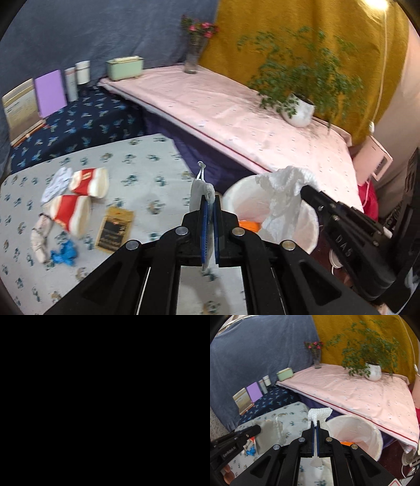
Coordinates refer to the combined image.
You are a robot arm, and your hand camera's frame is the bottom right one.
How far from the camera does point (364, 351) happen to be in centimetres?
45.2

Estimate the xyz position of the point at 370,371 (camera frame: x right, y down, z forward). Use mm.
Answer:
(410, -240, 476)

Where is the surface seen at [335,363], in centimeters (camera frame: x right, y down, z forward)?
(28.1, -56.4, 103.4)

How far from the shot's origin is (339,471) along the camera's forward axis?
40mm

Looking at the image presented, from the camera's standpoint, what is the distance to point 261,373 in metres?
0.830

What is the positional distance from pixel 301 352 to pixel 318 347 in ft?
0.925

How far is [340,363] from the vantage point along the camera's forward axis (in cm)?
97.1

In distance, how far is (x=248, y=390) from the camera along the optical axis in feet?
2.515

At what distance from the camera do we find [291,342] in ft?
2.777

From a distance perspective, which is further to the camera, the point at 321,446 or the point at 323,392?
the point at 323,392

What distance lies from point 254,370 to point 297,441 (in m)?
1.097

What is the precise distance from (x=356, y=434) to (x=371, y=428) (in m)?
0.122

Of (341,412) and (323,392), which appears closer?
(341,412)

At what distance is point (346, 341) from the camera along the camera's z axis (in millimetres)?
662

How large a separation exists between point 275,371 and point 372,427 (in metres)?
1.143

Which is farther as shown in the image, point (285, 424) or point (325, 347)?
point (325, 347)

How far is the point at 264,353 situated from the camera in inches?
28.07
